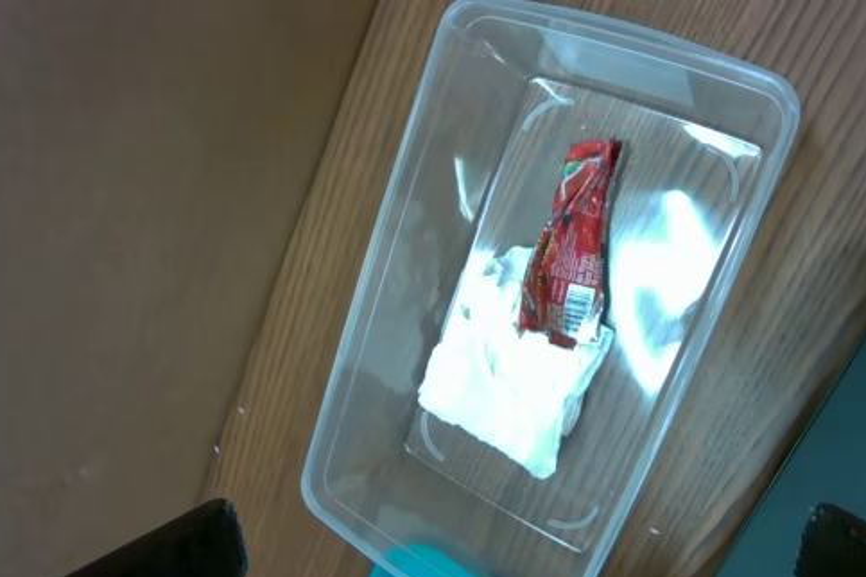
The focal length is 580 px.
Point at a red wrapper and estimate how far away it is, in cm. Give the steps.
Position in the image: (562, 303)
Opposite edges: (556, 343), (587, 140)
Size in the image = √((587 − 556)² + (343 − 140)²) = 205 px
Actual size ≈ 13.0 cm
Depth = focal length × actual size ÷ size in the image = 580 × 13.0 ÷ 205 = 36.8 cm
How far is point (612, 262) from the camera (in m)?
0.378
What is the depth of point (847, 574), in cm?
8.1
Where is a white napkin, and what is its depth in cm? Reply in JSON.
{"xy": [506, 382], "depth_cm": 38.9}
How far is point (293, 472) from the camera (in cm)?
50.2
